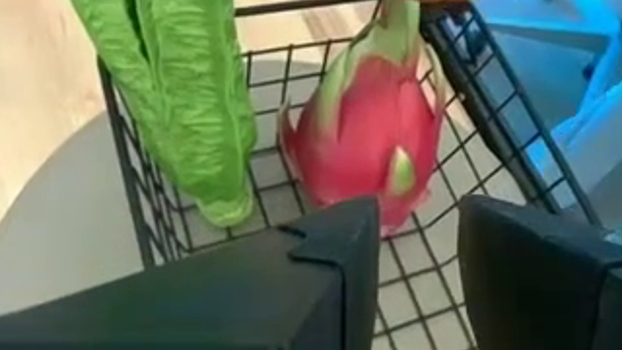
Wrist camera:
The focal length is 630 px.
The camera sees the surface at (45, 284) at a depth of 38.3 centimeters.
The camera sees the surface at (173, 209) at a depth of 41.4 centimeters.
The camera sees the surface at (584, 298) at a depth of 6.5 centimeters.
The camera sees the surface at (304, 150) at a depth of 37.7 centimeters.
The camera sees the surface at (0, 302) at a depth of 37.4 centimeters.
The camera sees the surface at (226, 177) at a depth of 34.9 centimeters.
